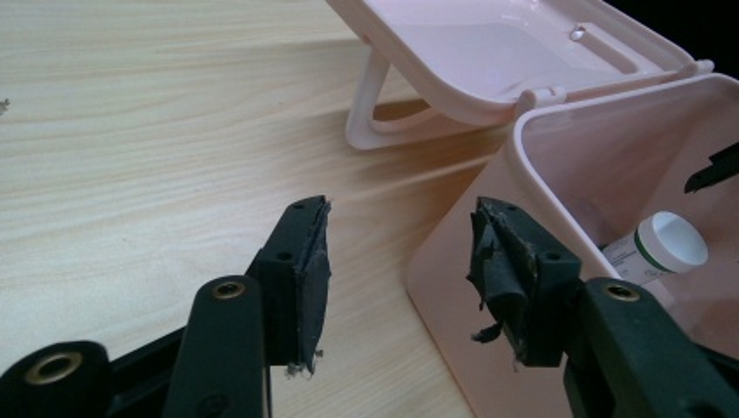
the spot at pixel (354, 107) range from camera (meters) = 0.227
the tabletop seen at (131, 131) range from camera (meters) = 0.238
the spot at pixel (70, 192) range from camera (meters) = 0.206
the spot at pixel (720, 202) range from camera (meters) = 0.254
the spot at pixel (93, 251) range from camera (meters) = 0.194
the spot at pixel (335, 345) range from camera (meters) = 0.203
